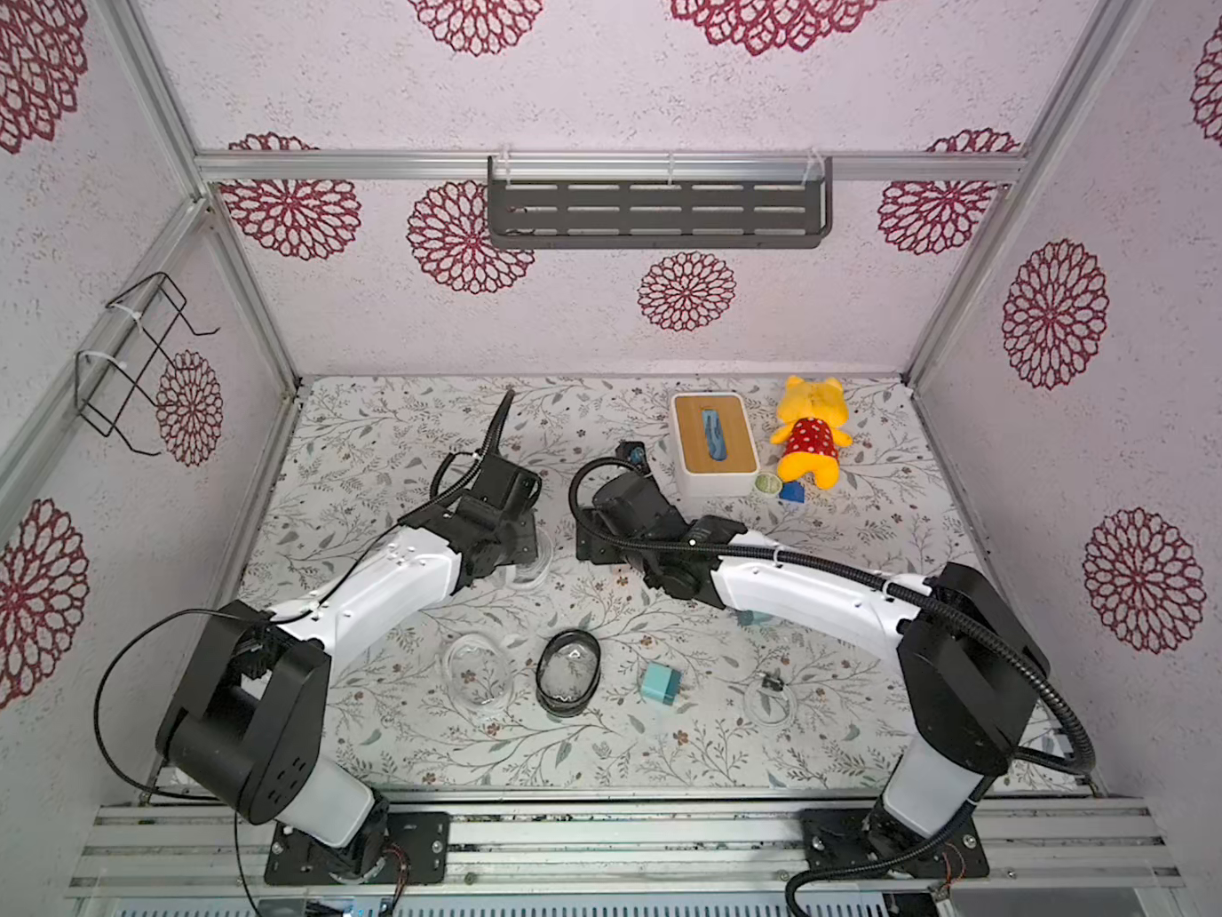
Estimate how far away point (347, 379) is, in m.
1.241
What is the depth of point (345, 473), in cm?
110.7
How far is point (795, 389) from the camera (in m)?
1.150
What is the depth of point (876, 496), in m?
1.074
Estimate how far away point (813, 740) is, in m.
0.837
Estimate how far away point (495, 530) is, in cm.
70.8
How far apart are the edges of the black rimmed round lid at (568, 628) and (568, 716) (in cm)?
11.0
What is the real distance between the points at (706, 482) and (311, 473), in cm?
65.4
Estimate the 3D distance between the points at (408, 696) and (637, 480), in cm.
45.4
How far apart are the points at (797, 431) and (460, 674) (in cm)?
64.4
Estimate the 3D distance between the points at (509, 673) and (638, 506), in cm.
36.9
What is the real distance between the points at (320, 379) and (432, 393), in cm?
21.7
